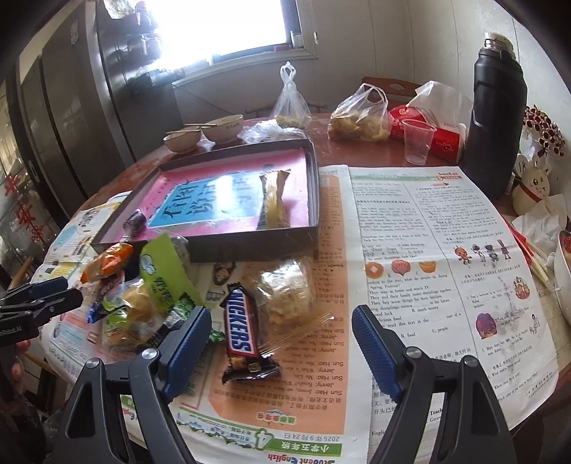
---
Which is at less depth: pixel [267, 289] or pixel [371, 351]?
pixel [371, 351]
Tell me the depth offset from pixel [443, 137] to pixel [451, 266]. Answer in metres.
-0.134 m
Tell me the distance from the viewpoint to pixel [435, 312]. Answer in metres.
0.146 m
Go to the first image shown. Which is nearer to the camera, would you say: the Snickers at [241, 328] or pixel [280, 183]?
the Snickers at [241, 328]
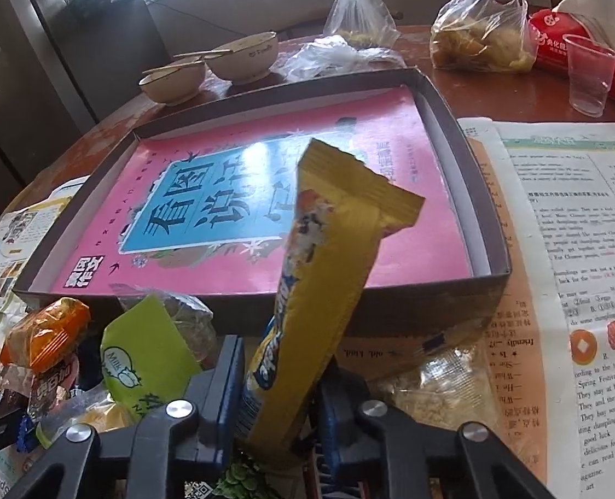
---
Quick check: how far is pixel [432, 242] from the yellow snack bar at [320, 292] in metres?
0.103 m
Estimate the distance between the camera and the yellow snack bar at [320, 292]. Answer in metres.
0.078 m
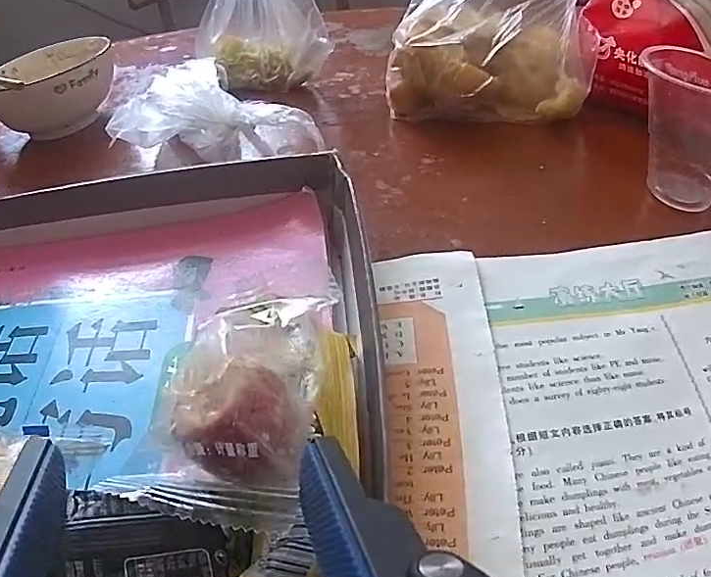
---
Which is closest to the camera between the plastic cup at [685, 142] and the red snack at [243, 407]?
the red snack
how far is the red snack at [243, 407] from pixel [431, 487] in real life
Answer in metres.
0.078 m
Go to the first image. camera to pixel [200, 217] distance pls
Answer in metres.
0.261 m
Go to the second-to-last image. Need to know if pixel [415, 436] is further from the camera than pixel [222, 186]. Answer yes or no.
no
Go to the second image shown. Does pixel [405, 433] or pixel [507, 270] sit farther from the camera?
pixel [507, 270]
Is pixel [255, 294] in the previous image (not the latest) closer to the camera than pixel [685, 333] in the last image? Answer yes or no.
yes
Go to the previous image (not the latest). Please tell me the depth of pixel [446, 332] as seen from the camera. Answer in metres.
0.121 m
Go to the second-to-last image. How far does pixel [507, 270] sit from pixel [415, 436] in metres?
0.072 m
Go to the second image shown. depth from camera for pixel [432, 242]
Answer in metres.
0.160 m
